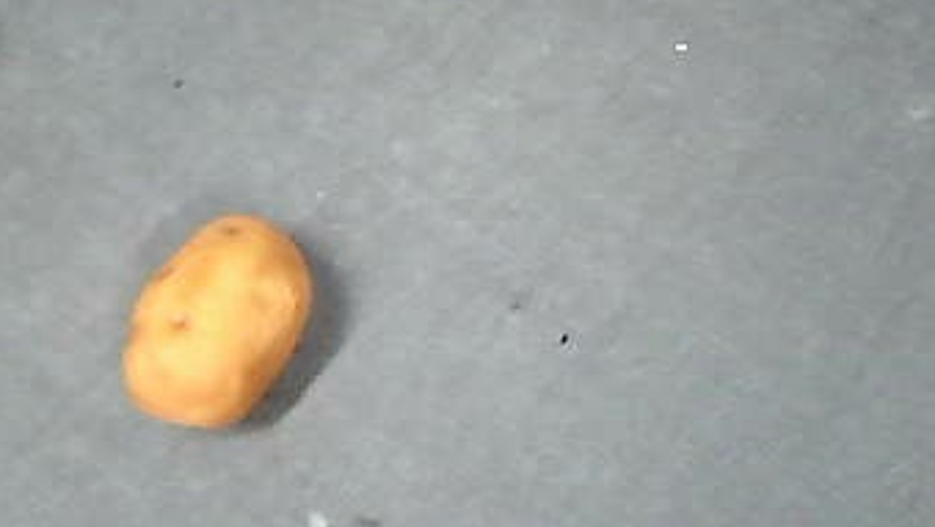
Query: Can you estimate how wide the brown potato actually is?
Result: 64mm.
Query: Distance of the brown potato from the lens?
Result: 464mm.
